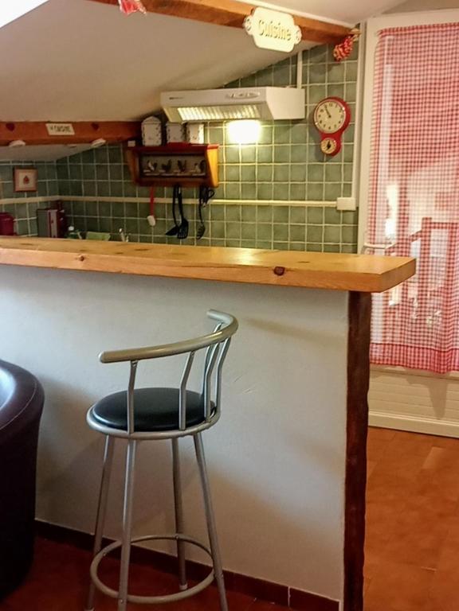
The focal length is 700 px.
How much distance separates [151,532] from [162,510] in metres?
0.11

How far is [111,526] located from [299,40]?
7.61 feet

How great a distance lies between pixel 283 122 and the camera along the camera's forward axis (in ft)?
13.4

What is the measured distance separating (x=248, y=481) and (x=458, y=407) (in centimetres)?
204

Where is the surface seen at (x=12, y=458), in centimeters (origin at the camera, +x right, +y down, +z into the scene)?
(-70, 49, 223)

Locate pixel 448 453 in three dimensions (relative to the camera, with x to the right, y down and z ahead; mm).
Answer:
(1186, 806, 3781)

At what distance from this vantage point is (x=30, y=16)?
8.29ft

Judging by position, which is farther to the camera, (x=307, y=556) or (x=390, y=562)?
(x=390, y=562)

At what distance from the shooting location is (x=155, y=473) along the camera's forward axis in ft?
8.33

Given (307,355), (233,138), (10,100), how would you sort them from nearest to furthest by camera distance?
(307,355) < (10,100) < (233,138)

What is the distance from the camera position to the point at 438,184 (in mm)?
3748

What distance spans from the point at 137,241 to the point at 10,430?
266 cm

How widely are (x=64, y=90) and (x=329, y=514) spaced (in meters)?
2.39

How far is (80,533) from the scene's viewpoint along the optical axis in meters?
2.74

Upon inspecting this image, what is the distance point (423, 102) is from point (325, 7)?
2.41ft

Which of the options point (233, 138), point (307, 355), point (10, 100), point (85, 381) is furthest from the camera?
point (233, 138)

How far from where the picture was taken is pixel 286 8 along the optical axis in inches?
128

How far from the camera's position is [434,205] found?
12.4 feet

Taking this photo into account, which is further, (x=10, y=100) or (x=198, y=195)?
(x=198, y=195)

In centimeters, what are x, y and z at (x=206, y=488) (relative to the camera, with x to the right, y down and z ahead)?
(-7, 55, 209)

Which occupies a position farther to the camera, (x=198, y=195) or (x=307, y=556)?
(x=198, y=195)

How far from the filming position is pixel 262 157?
4164mm

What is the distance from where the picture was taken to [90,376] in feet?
8.49
